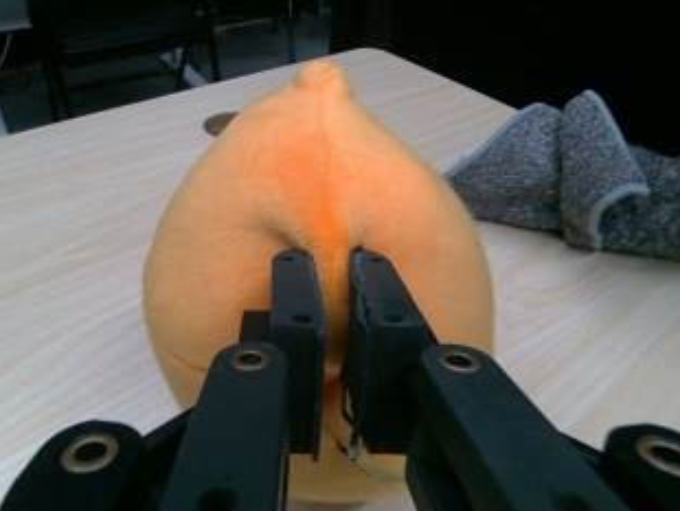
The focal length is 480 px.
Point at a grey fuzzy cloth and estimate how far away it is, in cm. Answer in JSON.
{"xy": [556, 176], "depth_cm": 29.8}
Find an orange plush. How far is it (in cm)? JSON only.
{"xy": [306, 180], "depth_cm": 10.9}
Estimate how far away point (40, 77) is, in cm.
191.5
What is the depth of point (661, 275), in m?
0.30
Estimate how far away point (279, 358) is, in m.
0.07
